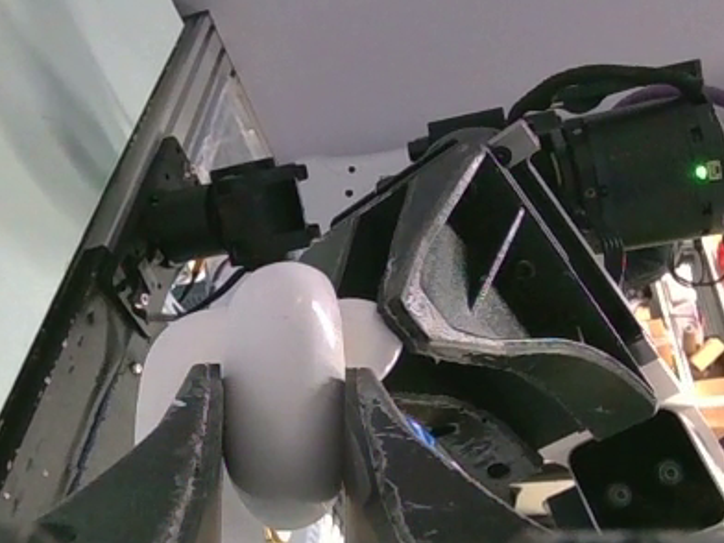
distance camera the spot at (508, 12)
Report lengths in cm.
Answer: 85.5cm
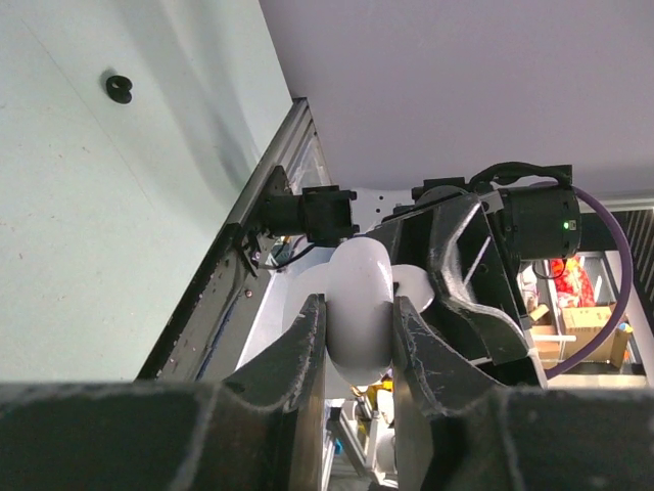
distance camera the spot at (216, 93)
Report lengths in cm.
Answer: 59.7cm
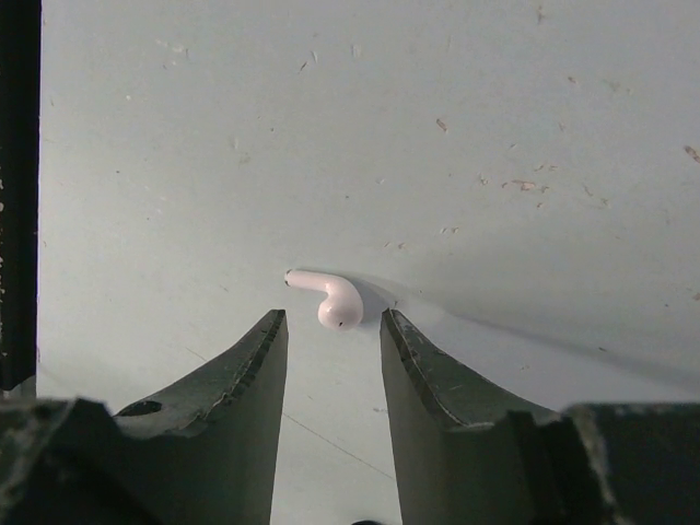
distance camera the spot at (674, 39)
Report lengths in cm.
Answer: 11.1cm
